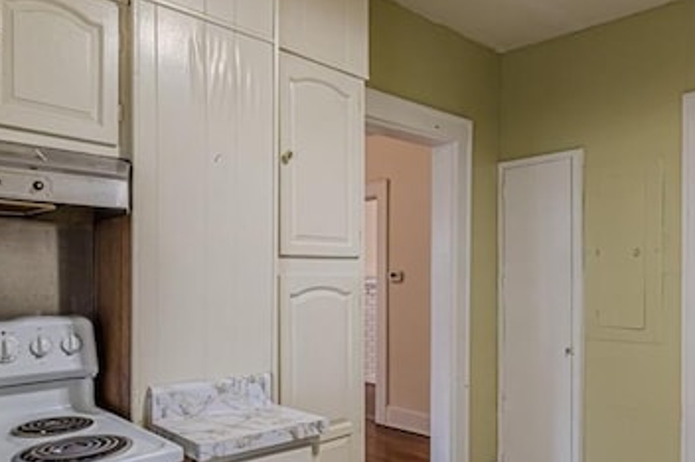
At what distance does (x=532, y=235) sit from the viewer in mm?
3434

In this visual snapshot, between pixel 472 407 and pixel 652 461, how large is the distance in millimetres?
984

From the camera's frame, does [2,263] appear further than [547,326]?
No

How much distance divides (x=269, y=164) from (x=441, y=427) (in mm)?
1973

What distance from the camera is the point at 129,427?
1.58 meters

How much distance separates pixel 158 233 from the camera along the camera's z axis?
70.1 inches

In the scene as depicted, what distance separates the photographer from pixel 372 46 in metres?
2.97

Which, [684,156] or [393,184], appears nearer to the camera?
[684,156]

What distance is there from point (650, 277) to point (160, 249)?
2.45 metres

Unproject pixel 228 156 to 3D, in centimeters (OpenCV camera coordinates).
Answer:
(-40, -24, 197)

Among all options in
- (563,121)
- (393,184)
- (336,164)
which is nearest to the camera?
(336,164)

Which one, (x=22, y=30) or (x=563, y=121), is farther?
(x=563, y=121)

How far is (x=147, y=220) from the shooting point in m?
1.76

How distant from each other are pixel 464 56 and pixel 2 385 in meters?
2.91

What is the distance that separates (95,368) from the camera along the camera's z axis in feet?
5.82

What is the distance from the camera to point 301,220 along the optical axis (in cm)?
218

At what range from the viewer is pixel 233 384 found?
1887 mm

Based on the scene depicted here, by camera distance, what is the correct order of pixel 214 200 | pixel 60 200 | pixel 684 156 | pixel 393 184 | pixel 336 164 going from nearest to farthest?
pixel 60 200, pixel 214 200, pixel 336 164, pixel 684 156, pixel 393 184

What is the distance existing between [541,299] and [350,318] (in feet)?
5.10

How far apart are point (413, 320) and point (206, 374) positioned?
325 cm

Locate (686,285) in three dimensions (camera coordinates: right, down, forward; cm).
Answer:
(169, 28, 278)

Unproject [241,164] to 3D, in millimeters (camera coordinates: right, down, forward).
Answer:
(-356, -217, 2001)

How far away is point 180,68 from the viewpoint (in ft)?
6.18
